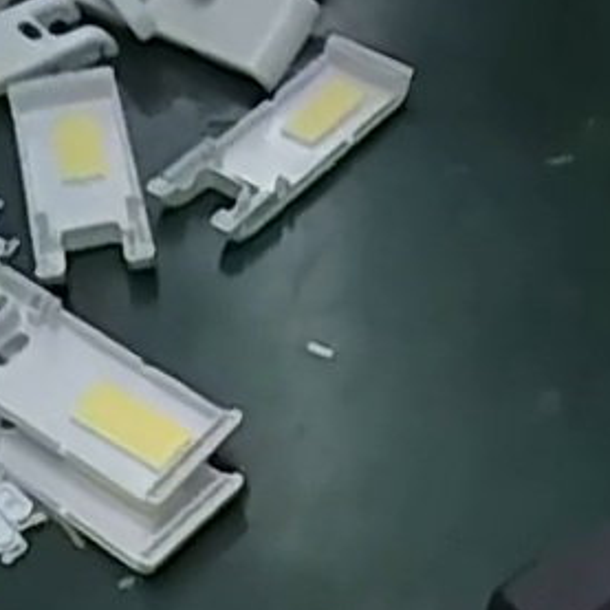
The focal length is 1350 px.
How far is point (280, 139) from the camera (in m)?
0.48
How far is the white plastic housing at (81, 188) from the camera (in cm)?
48.4
